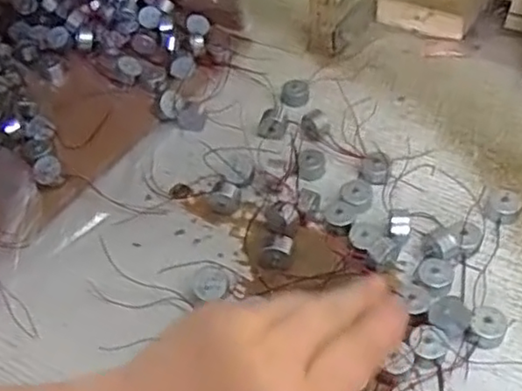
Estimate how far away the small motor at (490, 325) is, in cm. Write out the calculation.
Edge pixels: (488, 306), (488, 349)
True size ≈ 2.7 cm
Size in pixels = 349 - 306 = 43 px
Focal length ≈ 650 px
Distance from the camera = focal length * true size / size in pixels = 650 * 2.7 / 43 = 40.8 cm
